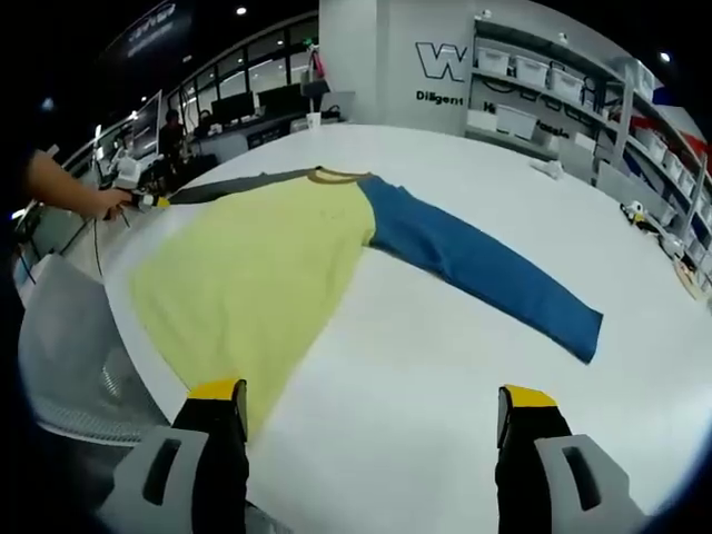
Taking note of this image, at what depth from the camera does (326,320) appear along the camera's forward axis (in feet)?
0.663

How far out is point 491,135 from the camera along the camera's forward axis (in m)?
1.532

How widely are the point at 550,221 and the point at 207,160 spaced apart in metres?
2.935

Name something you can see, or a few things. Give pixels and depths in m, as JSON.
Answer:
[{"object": "white table", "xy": [445, 334], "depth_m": 0.192}]

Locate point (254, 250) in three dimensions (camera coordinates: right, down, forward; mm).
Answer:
(-147, -35, 275)

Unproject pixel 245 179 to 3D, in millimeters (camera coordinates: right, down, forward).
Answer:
(-295, -236, 470)

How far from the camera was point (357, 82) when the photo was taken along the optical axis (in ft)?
6.126

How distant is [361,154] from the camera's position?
566 mm

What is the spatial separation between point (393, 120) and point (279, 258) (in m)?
2.681

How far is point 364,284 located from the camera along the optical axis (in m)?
0.236

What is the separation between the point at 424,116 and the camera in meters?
2.092

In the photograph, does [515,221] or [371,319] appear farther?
[515,221]

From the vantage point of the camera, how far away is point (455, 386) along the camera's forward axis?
0.521 ft

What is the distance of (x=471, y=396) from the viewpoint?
0.151 m

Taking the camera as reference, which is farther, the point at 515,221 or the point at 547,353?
the point at 515,221

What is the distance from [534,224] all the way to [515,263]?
154 mm

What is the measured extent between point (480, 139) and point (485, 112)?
49.0cm

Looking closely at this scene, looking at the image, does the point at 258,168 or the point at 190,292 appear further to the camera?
the point at 258,168
